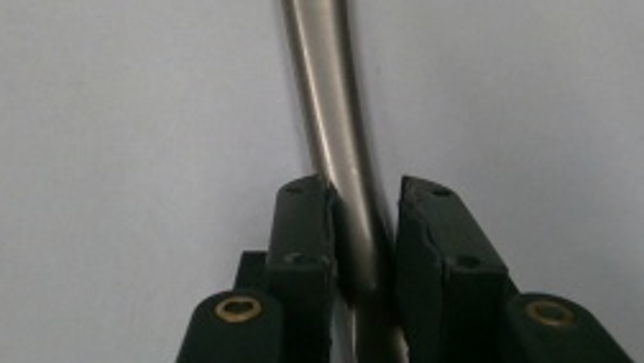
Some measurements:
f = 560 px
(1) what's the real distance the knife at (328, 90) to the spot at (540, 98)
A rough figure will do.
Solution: 45 mm
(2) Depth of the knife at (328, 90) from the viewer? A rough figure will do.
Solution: 116 mm
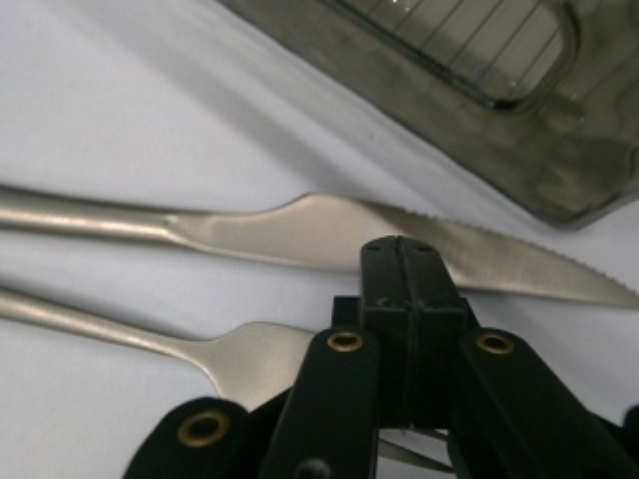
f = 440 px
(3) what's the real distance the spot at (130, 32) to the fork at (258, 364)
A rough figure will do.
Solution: 112 mm
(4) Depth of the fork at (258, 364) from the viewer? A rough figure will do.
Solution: 91 mm
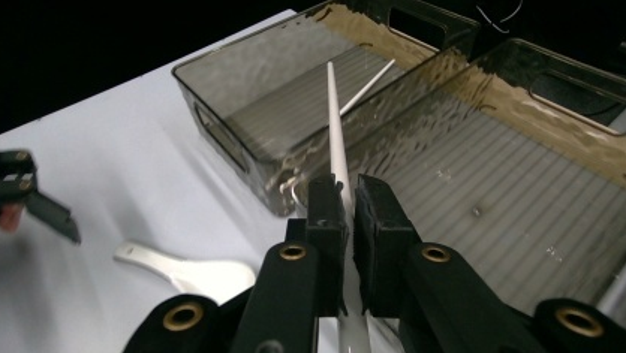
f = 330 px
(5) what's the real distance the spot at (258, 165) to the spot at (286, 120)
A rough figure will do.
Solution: 139 mm
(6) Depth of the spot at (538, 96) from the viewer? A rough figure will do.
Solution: 304 mm
